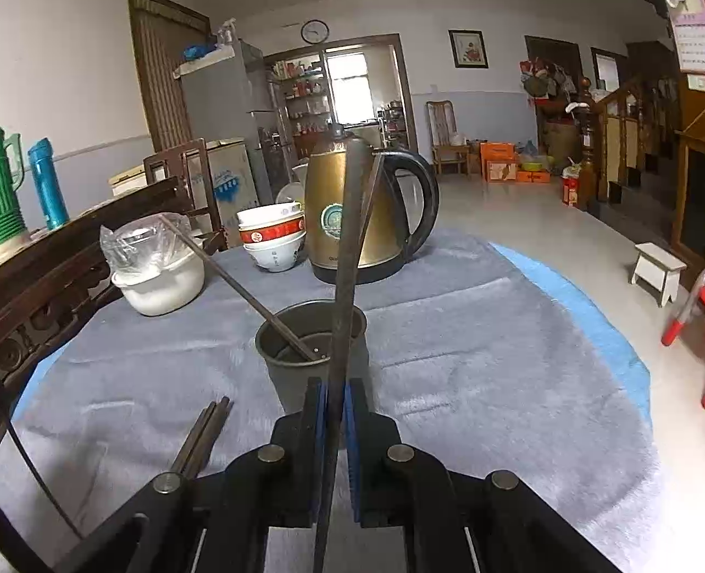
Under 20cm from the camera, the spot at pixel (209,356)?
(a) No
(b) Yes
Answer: a
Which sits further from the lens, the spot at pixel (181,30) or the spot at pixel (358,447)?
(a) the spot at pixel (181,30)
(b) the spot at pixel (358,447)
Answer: a
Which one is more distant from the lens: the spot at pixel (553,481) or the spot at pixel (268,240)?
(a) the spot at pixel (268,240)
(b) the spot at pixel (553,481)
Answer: a
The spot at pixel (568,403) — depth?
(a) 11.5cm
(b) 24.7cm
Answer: b
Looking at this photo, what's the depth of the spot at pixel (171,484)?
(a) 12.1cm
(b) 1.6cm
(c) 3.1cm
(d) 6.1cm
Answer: d
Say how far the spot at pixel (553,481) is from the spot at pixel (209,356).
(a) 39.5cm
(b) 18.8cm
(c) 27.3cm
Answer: a
